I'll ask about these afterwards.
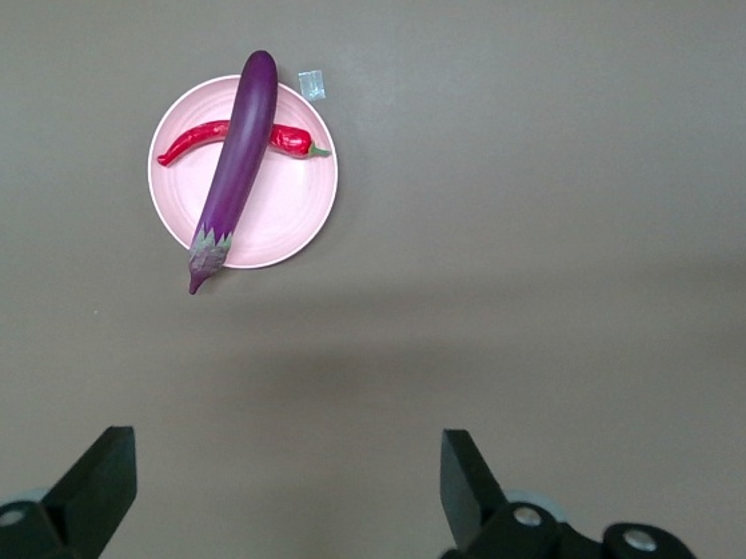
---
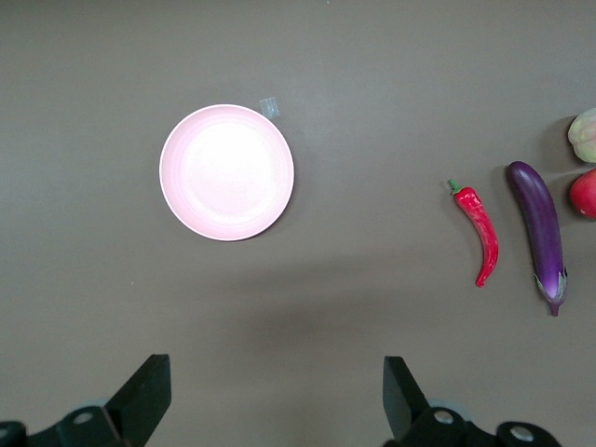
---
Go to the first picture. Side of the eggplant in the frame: left.
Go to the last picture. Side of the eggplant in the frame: right.
